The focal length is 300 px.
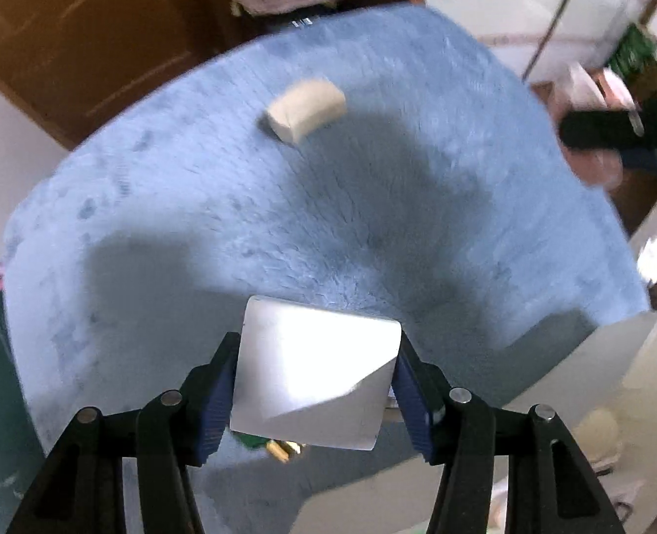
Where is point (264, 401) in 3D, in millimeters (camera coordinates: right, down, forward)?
(-21, 46, 94)

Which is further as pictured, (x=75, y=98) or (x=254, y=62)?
(x=75, y=98)

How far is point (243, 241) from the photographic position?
8.28 inches

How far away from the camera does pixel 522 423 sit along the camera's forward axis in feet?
0.216

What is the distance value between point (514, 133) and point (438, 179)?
107 mm

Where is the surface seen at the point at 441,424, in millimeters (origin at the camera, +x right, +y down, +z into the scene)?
(31, 42, 70)

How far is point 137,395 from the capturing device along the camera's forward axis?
186 millimetres

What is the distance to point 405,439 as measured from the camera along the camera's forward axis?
0.581 ft

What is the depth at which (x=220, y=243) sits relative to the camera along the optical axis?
210 millimetres

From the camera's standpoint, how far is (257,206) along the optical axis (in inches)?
8.49

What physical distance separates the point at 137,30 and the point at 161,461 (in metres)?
1.244

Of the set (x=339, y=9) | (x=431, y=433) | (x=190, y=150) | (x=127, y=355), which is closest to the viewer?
(x=431, y=433)

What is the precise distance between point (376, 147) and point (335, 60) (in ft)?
0.377

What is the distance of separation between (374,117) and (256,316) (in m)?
0.203

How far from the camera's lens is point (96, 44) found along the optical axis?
597 millimetres

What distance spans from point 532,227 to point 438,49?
0.692 feet

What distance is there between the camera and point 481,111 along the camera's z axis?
23.1 cm

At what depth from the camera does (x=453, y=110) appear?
0.758ft

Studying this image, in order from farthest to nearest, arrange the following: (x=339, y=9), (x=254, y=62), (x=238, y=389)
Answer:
(x=339, y=9) → (x=254, y=62) → (x=238, y=389)

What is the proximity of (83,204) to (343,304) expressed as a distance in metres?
0.268

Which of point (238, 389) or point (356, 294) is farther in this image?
point (356, 294)

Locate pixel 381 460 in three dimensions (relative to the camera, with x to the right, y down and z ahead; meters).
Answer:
(0.038, 0.132, 0.174)

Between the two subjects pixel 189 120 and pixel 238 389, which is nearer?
pixel 238 389
